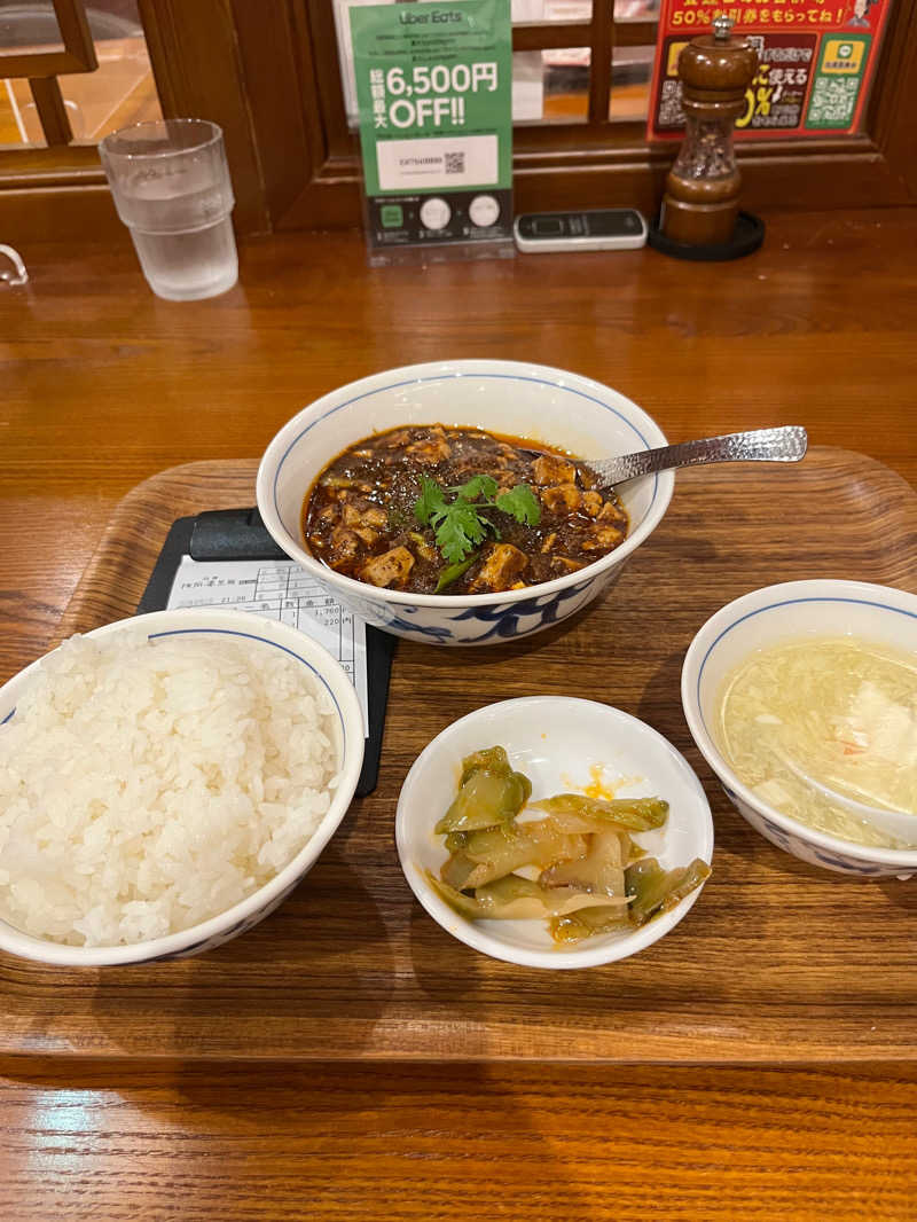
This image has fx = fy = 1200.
Input: Along the viewing direction, how far away is the black receipt holder near (261, 545)?
Output: 52.4 cm.
Input: How wide is the small white dish near (551, 772) from the gripper's point of view?
Output: 11.1 cm.
Input: Tell me how long the pickled vegetable near (551, 855) is, end to end.
Output: 8.8 cm.
Input: Next: the wooden pepper grinder near (710, 153) or the small white dish near (551, 772), which is closer to the camera?
Output: The small white dish.
Input: Quick question, how long is the wooden pepper grinder near (710, 153)?
Output: 14.8 cm.
Input: Tell me the actual length of the mapo tofu near (457, 512).
Output: 13.0 cm.
